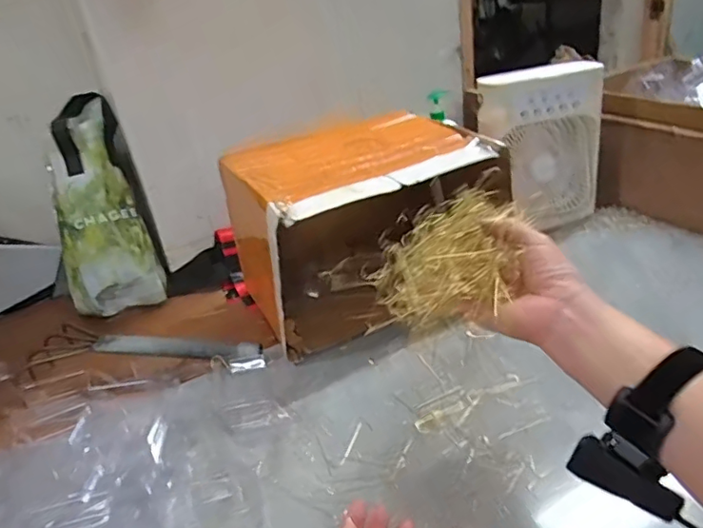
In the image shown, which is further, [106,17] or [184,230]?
[184,230]

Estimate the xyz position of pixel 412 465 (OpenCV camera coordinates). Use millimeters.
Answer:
(58, 190, 525)

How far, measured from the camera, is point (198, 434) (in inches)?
22.83

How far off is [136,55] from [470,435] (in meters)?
0.683

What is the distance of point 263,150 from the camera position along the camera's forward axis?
2.573 ft

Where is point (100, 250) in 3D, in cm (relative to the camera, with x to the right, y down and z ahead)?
(-36.8, -2.0, 81.5)

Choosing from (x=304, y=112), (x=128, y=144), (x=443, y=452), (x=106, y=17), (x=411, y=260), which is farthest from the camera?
(x=304, y=112)

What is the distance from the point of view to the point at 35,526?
19.13 inches

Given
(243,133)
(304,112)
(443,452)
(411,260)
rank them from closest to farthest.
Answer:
(411,260), (443,452), (243,133), (304,112)

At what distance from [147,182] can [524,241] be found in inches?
25.31

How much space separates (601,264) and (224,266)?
0.587 m

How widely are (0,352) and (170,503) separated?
45.0 centimetres

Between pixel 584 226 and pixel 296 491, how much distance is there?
67.2 cm

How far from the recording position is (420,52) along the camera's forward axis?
1170 mm

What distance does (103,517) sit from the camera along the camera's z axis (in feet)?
1.648

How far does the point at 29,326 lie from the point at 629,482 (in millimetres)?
849

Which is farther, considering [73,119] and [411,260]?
[73,119]

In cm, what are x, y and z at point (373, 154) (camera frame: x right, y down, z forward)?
(3.0, -14.8, 75.3)

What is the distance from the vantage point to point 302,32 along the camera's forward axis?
102.6 cm

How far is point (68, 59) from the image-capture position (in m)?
0.861

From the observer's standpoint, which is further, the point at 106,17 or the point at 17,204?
the point at 17,204

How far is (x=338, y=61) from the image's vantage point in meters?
1.091

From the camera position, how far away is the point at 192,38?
0.850 metres
